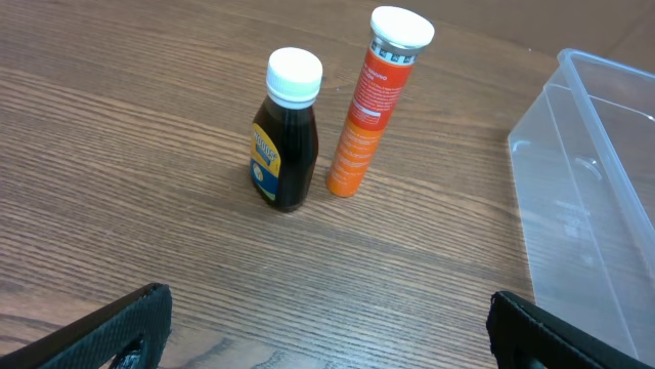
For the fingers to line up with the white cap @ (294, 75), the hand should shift 1.7 centimetres left.
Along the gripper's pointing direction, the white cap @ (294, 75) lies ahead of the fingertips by 10.9 centimetres.
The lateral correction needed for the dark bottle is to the left.
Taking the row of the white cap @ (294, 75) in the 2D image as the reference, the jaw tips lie below it.
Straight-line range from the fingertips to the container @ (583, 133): 24.5 centimetres.
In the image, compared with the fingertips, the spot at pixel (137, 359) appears lower.
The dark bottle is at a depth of 19.9 centimetres.
